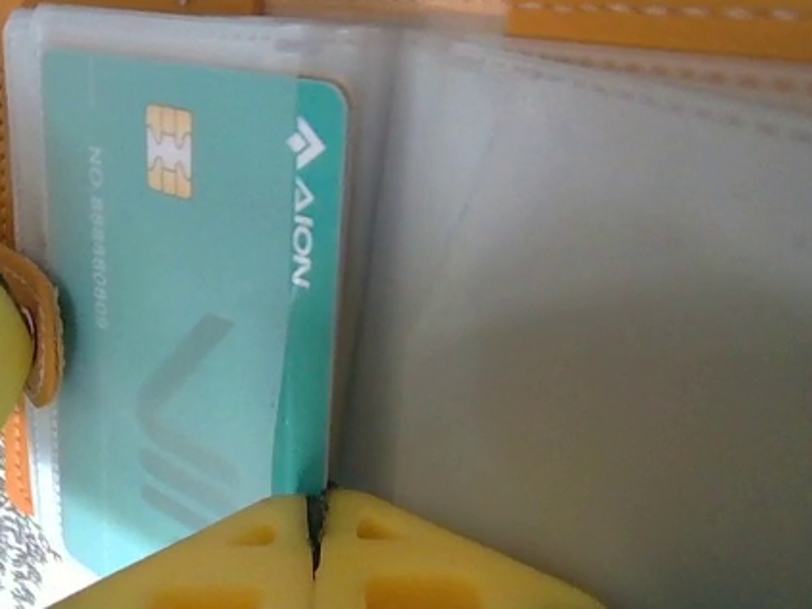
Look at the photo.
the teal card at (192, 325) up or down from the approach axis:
up
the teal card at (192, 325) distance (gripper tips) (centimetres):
3
